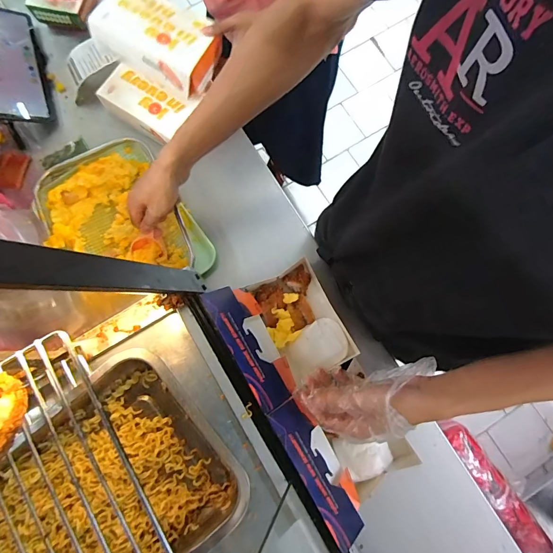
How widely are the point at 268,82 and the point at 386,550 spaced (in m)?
0.69

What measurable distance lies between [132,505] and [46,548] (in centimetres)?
9.2

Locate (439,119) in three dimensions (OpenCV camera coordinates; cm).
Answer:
(11.6, -11.2, 26.5)

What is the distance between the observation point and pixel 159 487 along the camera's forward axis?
411 mm

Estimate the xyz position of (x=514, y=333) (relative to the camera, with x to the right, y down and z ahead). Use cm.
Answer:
(22.8, 5.5, 35.6)

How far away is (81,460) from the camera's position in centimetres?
41.6

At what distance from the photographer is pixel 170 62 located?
23.28 inches

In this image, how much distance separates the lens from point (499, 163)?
221mm

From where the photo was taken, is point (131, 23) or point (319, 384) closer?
point (319, 384)

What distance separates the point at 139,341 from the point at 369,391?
0.30m

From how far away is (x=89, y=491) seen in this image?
40.1cm

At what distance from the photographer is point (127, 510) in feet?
1.31

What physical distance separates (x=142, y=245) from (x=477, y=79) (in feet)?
1.76

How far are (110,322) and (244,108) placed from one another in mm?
336

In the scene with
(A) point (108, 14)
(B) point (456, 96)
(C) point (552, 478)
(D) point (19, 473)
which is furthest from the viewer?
(C) point (552, 478)

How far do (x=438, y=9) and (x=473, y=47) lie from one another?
0.04 meters

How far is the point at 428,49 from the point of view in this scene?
24.6 centimetres

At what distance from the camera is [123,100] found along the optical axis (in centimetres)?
66.8

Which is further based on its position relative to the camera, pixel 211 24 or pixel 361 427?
pixel 211 24

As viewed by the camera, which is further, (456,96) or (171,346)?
(171,346)

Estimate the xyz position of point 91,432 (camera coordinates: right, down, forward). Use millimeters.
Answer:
(-212, 179, 425)

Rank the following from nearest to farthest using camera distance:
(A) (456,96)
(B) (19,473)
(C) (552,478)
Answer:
(A) (456,96) < (B) (19,473) < (C) (552,478)

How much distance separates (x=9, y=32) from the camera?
75.6cm
